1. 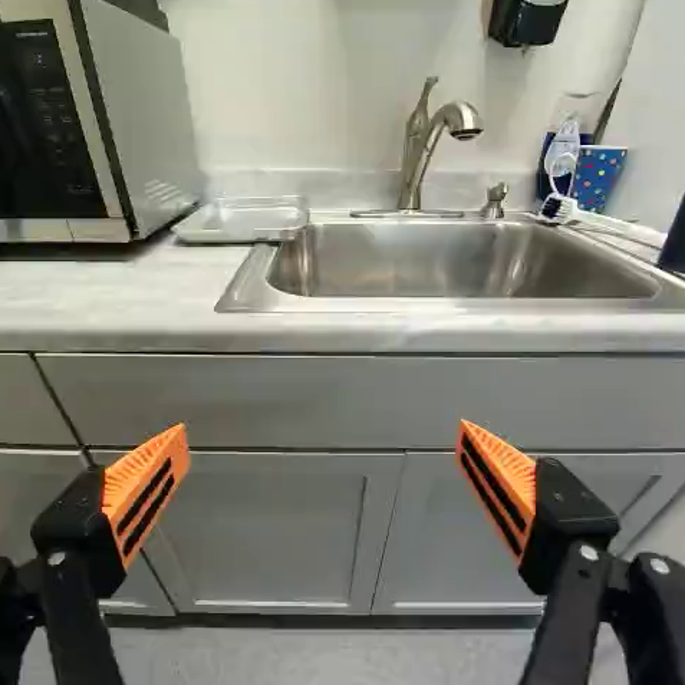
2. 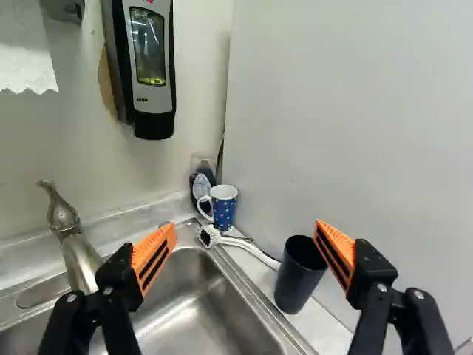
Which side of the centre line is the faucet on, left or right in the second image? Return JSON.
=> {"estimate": "left"}
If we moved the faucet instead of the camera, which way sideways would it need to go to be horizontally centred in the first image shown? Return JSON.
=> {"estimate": "left"}
